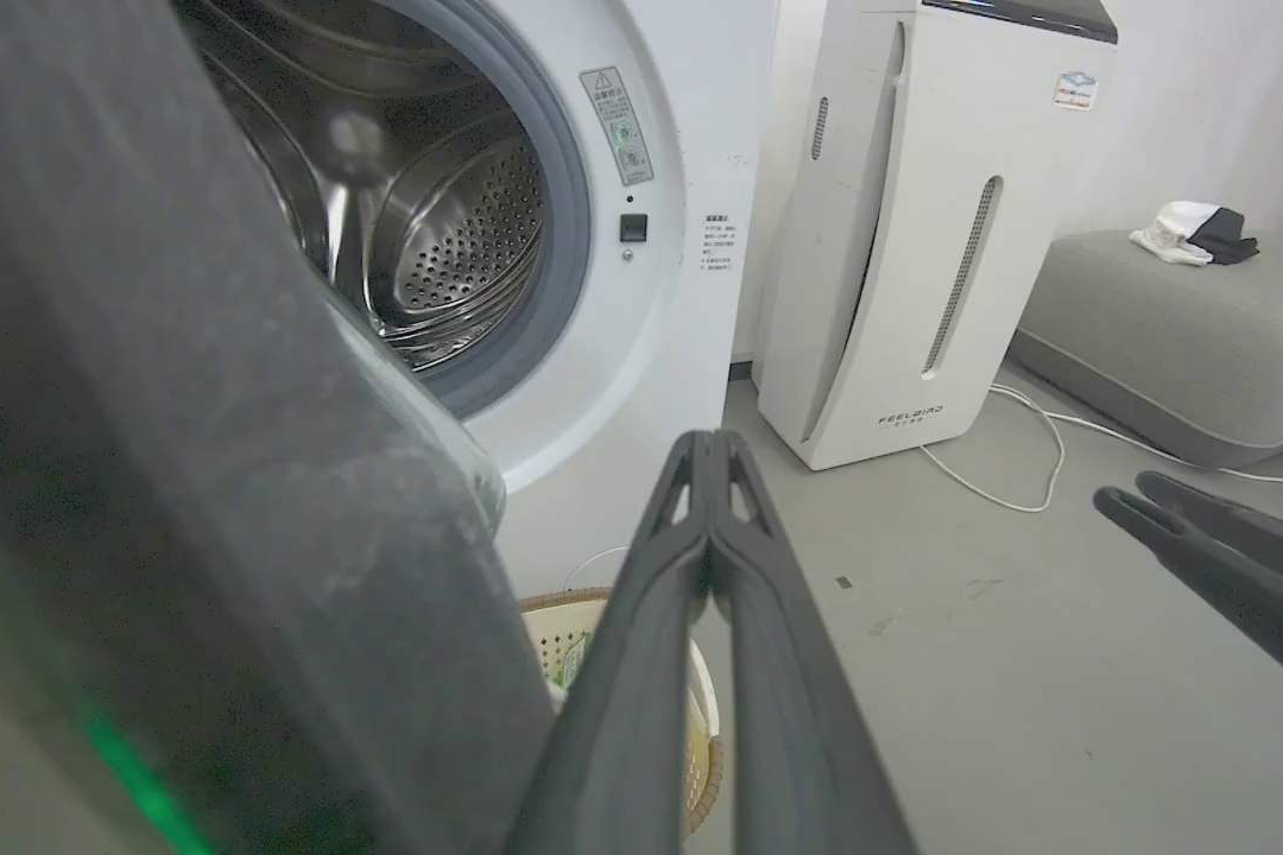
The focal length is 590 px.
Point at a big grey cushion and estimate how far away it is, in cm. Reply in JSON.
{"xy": [1232, 358], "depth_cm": 109.7}
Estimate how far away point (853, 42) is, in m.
0.718
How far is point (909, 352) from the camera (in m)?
0.908
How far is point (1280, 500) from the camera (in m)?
1.102
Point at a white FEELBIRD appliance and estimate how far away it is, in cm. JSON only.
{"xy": [958, 81], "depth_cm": 67.2}
